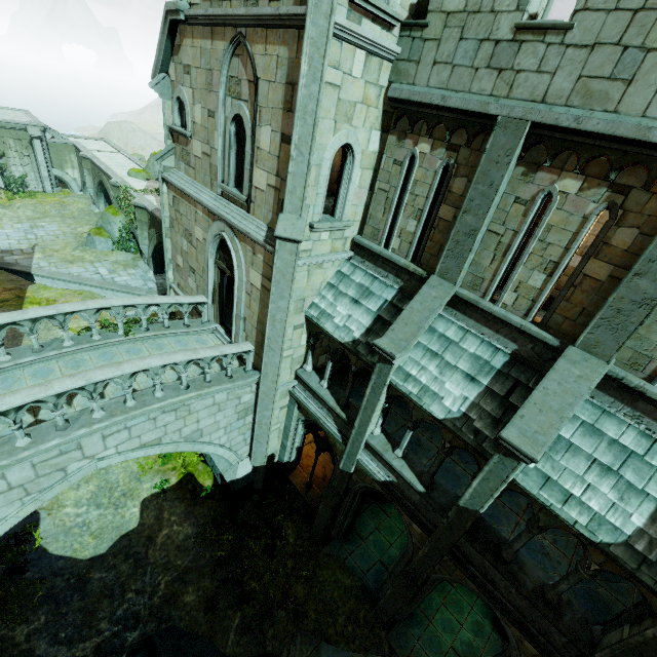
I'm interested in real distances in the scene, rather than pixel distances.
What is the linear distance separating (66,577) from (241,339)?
936cm

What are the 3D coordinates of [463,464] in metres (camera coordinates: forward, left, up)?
(10.64, -4.37, -4.41)

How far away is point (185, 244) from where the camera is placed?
41.2ft

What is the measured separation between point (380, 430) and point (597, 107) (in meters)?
8.42

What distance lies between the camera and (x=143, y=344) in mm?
10602

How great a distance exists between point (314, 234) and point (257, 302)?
264 centimetres

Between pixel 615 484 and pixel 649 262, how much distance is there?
12.7ft

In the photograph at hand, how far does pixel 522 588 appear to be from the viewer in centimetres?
705

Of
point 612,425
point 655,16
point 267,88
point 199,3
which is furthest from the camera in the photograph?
point 199,3

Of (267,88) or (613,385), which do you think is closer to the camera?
(613,385)

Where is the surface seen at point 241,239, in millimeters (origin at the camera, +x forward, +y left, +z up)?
(9477, 2502, 2562)

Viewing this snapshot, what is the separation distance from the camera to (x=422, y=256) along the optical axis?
27.7 feet

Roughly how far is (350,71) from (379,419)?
849 cm

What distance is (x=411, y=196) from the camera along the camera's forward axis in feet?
27.1

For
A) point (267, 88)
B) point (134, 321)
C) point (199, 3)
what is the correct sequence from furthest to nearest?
point (134, 321), point (199, 3), point (267, 88)

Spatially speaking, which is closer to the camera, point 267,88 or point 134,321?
point 267,88

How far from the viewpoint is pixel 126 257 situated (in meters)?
25.7

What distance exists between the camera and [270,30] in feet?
22.8

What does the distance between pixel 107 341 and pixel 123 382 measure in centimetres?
295

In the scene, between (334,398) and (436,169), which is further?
(334,398)

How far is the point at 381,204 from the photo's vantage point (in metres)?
8.96

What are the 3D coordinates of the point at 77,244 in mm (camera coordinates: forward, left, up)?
(25906, 19794, 6598)

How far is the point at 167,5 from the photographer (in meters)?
9.02
